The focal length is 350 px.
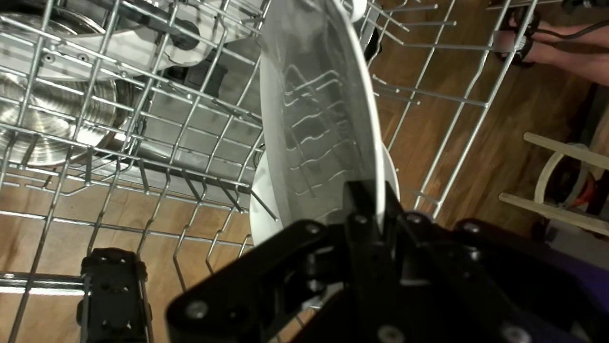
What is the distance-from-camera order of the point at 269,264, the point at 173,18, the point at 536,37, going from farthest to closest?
1. the point at 536,37
2. the point at 173,18
3. the point at 269,264

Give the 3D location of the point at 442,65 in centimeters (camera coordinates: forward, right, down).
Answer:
(131.0, 51.0, -40.3)

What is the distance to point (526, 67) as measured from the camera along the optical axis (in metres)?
1.51

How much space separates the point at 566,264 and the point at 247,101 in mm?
338

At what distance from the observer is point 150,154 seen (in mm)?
397

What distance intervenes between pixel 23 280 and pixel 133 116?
174 millimetres

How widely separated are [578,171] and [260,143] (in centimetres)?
194.7

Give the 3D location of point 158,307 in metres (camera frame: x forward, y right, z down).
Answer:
(1.124, -0.479, 0.437)

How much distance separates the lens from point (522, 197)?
1.82m

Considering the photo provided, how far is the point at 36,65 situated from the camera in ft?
0.94

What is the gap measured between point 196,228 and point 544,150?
1.71m

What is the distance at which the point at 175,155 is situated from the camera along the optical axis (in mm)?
388

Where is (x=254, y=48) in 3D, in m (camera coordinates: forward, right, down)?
(0.395, -0.059, -0.140)

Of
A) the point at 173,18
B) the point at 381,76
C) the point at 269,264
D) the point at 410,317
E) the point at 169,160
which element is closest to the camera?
the point at 410,317

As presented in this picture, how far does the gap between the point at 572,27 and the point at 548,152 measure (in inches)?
27.57

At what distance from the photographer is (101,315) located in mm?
291

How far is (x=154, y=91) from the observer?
33.8 cm

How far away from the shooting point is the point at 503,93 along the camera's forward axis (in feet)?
4.97

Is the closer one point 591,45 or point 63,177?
point 63,177

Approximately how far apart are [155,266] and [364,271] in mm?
1129

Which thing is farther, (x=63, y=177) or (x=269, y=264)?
(x=63, y=177)

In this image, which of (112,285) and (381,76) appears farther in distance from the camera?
(381,76)

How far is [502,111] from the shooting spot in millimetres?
1545
